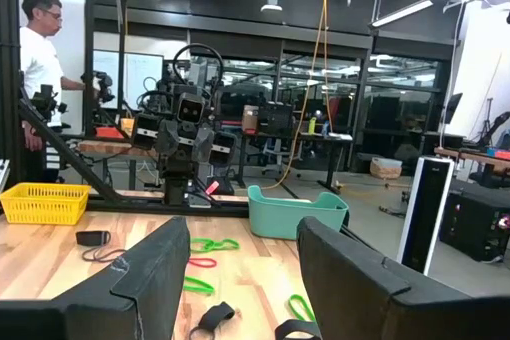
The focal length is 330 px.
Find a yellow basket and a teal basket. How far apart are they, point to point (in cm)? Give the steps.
Yellow basket: at (49, 204), depth ≈ 62.5 cm
Teal basket: at (277, 214), depth ≈ 64.5 cm
Gap in the image plane ≈ 44.4 cm
Depth gap = 64.5 - 62.5 = 2.0 cm
Straight-line distance = √(gap in the image plane² + depth gap²) = √(44.4² + 2.0²) = 44.4 cm
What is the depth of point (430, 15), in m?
3.905
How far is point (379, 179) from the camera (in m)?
4.681
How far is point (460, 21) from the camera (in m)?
3.816
